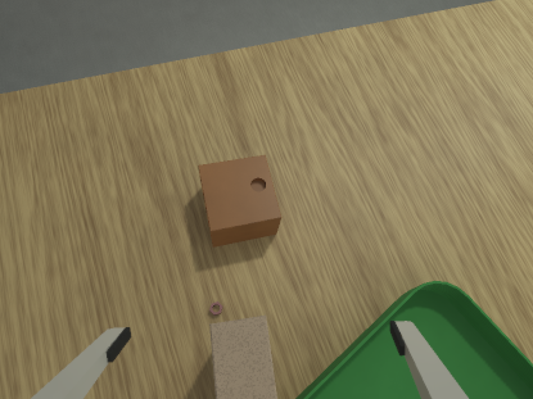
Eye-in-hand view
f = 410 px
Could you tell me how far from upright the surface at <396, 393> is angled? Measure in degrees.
90
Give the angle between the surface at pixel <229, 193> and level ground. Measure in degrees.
0
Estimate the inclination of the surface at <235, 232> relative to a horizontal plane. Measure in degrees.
89
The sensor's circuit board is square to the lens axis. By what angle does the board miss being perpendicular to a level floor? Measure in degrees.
67
